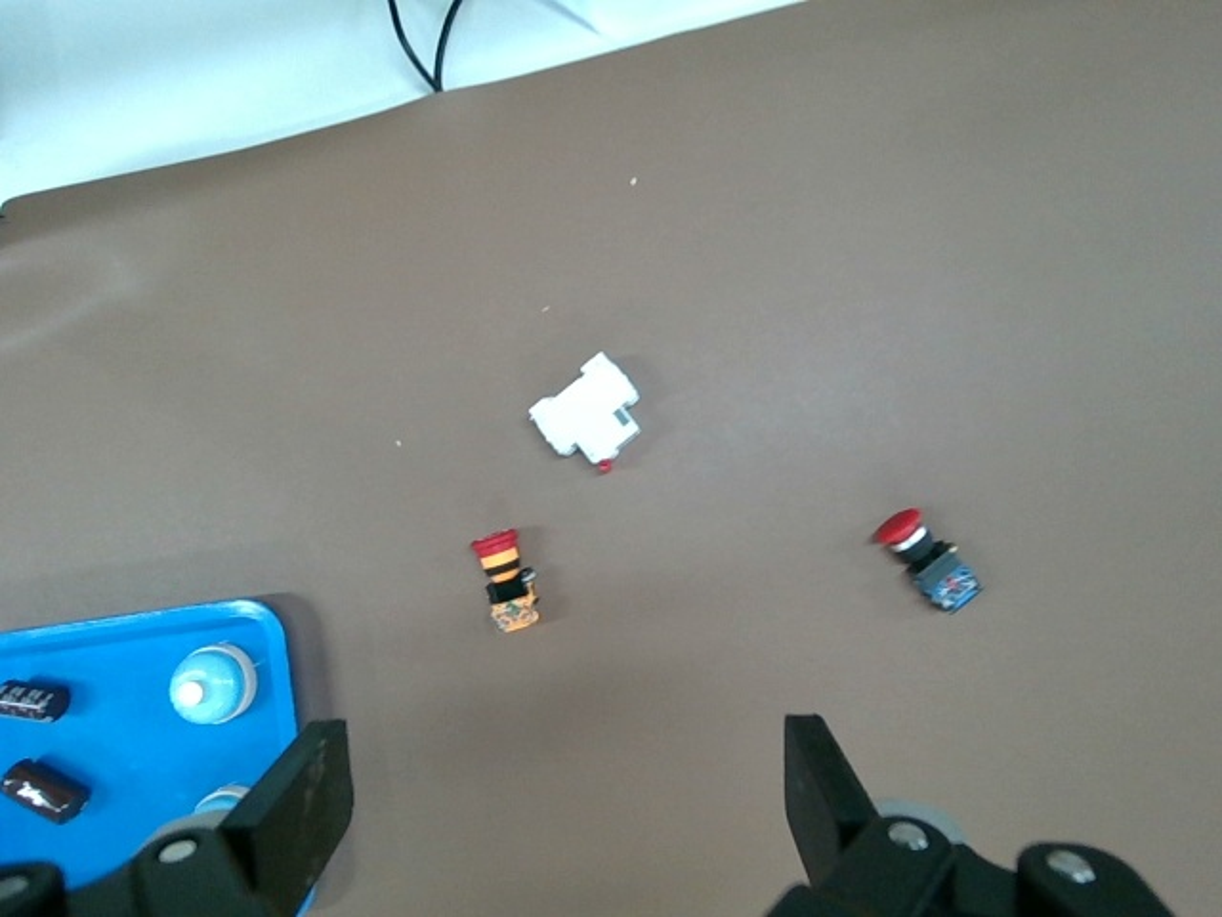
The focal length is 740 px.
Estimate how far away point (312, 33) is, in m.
0.630
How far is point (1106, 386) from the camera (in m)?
0.568
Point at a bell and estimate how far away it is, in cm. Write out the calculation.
Location: (210, 682)
Opposite edges: (212, 644), (212, 725)
Span in pixels = 725 − 644 = 81 px
Physical span ≈ 6.3 cm
Distance = focal length × physical span / span in pixels = 740 × 6.3 / 81 = 57.6 cm
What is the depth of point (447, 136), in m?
0.624
